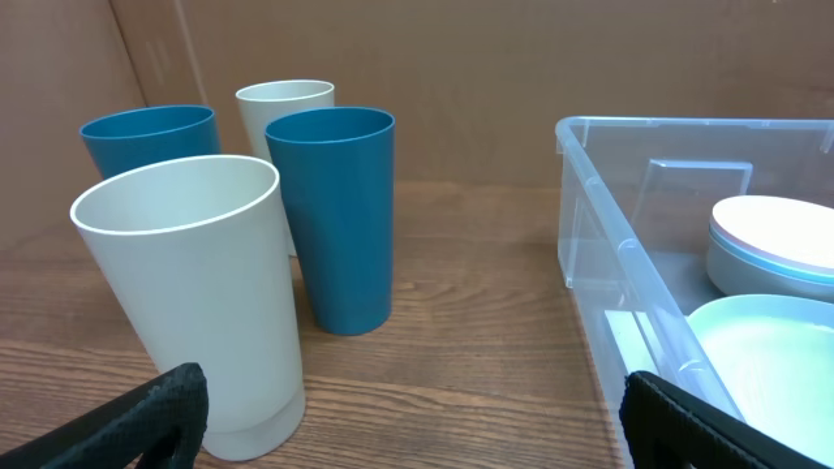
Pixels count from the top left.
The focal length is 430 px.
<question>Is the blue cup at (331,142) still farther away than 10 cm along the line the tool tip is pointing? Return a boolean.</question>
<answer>true</answer>
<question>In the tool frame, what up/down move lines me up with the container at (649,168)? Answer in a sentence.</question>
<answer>It's 4.6 cm down in the gripper's frame.</answer>
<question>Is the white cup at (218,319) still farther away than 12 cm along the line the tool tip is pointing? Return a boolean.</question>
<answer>false</answer>
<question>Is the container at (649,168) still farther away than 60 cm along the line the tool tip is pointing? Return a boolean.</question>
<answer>false</answer>
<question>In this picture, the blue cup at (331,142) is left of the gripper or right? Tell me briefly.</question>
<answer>The blue cup at (331,142)? left.</answer>
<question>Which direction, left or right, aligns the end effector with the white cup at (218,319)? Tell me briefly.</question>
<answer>Left, judging by the image.</answer>
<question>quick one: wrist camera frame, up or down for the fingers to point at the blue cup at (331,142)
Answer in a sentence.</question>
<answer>The answer is up.</answer>
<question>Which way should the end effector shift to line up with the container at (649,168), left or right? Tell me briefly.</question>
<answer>Right.</answer>
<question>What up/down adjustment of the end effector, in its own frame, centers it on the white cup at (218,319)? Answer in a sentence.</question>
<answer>It's 4.9 cm down in the gripper's frame.</answer>
